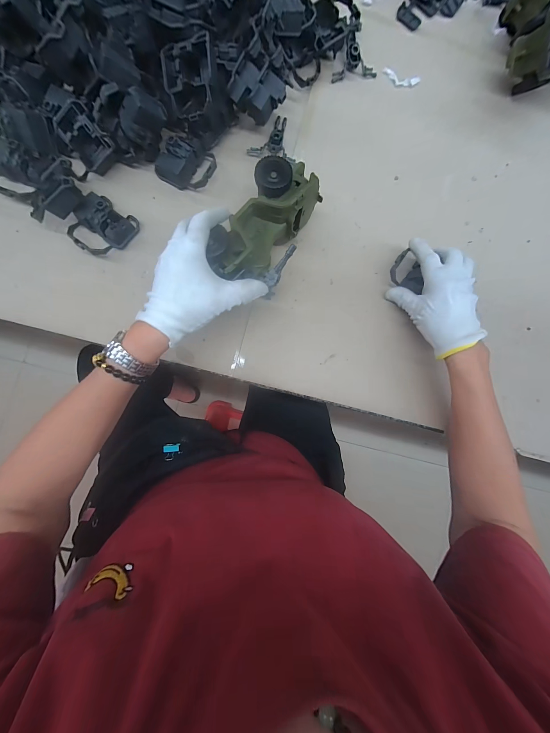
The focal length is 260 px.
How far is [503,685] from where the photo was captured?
0.498 feet

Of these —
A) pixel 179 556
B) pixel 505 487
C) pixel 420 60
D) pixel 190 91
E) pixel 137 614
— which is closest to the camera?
pixel 137 614

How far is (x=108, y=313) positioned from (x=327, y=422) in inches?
16.25

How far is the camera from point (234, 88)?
0.338 meters

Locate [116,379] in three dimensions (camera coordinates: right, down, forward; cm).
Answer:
(-15.3, 1.3, 25.3)

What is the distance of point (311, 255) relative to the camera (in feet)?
1.262

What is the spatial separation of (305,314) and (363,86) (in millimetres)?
380

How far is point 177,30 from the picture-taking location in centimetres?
30.9

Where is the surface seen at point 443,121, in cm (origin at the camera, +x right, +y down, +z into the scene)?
(27.0, -39.2, 41.9)

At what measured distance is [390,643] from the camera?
0.162 meters

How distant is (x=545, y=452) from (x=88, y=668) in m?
0.781

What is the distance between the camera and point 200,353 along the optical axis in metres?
0.359

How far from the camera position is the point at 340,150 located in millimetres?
406

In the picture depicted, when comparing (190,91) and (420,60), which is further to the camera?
(420,60)

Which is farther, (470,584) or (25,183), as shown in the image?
(25,183)

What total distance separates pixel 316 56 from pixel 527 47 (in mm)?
303

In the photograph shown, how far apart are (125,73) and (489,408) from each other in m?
0.572

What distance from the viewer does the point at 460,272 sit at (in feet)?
1.092

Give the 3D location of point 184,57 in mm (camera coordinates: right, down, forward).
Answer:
(-111, -379, 321)

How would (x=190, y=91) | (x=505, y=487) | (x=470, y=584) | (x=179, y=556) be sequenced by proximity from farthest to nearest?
(x=190, y=91), (x=505, y=487), (x=470, y=584), (x=179, y=556)

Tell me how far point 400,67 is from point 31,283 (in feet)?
2.101

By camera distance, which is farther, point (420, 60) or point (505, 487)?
point (420, 60)

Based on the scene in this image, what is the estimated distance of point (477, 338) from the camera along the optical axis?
1.029 feet
